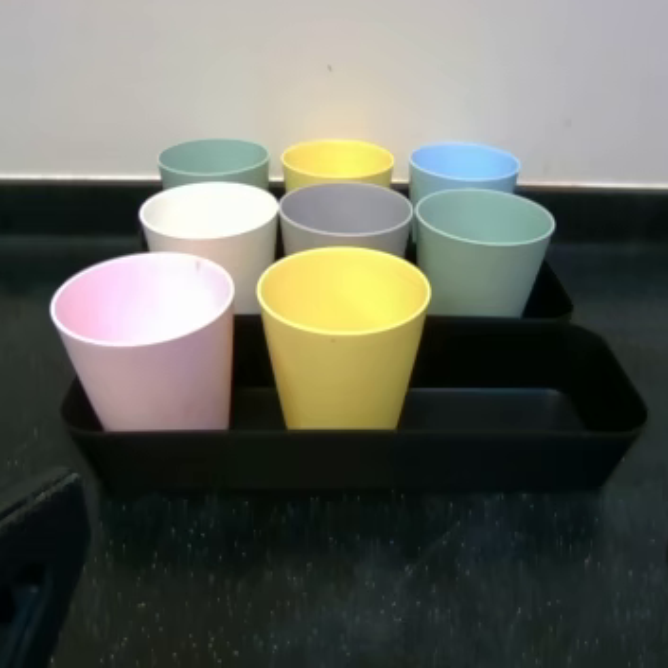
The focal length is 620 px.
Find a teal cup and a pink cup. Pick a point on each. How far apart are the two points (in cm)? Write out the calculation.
Teal cup: pixel (483, 226), depth ≈ 39.8 cm
Pink cup: pixel (142, 309), depth ≈ 29.7 cm
Difference across the image ≈ 19.6 cm
Depth difference = 39.8 − 29.7 = 10.1 cm
Straight-line distance = √(difference across the image² + depth difference²) = √(19.6² + 10.1²) = 22.0 cm
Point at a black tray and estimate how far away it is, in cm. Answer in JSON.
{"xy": [525, 409], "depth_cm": 34.6}
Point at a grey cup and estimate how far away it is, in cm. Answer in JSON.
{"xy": [335, 214], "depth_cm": 38.7}
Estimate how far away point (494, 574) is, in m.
0.258
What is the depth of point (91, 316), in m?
0.279
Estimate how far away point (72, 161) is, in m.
0.511
